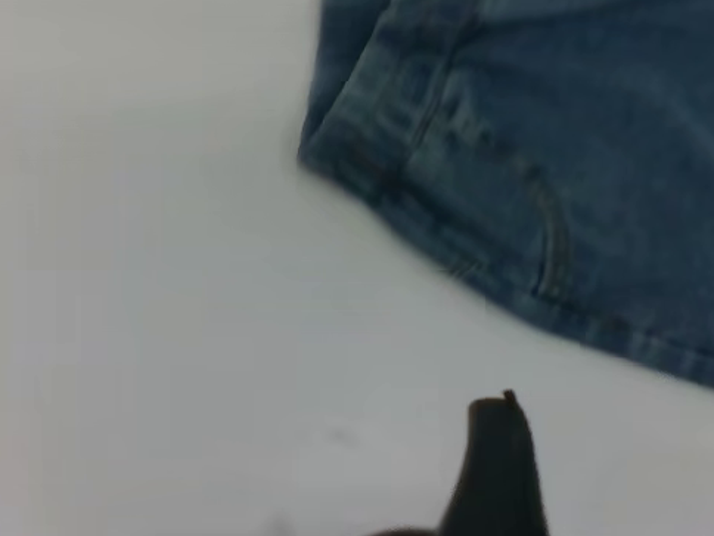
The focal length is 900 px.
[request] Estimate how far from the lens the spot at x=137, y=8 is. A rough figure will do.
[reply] about 43 cm
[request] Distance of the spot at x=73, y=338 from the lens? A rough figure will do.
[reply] about 40 cm
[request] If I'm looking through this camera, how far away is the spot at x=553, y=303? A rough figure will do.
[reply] about 41 cm
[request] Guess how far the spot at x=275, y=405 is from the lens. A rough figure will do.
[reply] about 39 cm
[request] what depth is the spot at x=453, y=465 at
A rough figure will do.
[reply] about 39 cm
